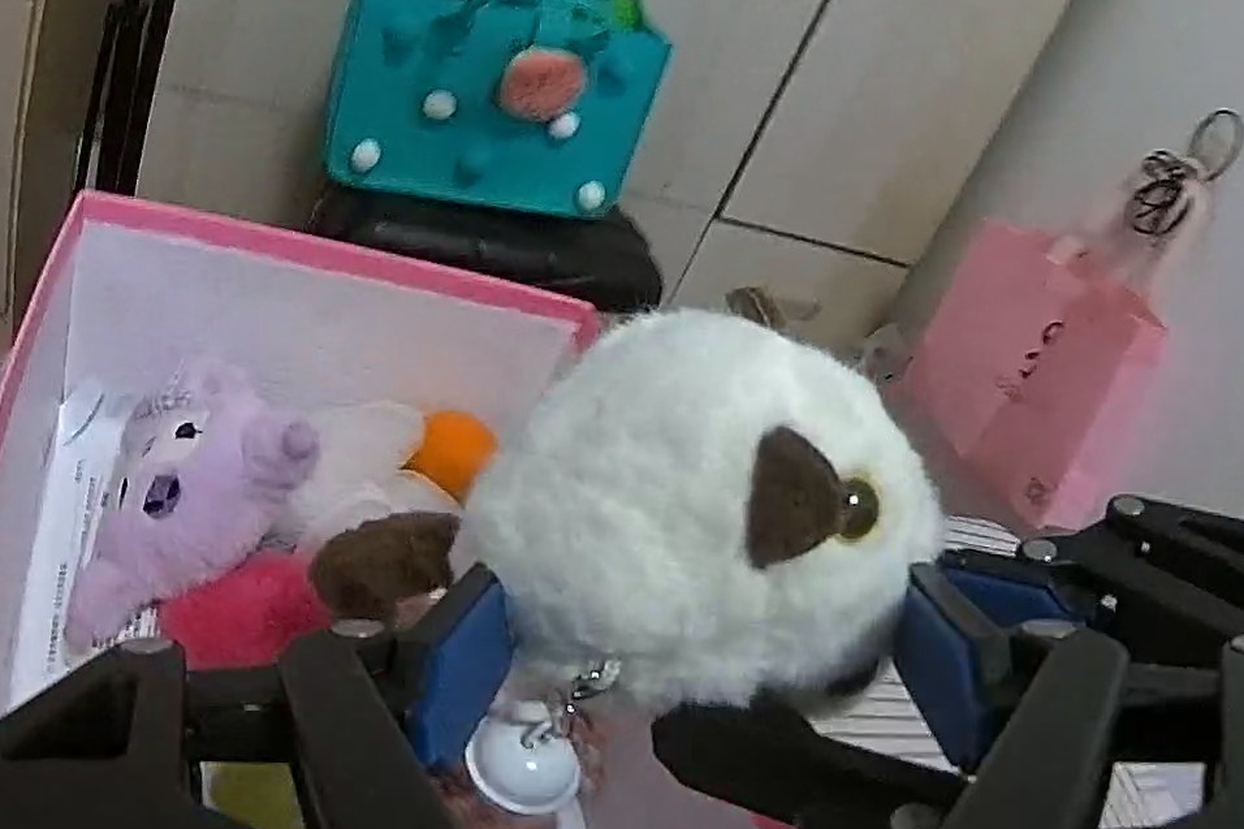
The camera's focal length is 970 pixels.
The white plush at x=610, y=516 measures 6.4 cm across.
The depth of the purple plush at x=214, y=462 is 26.5 cm.
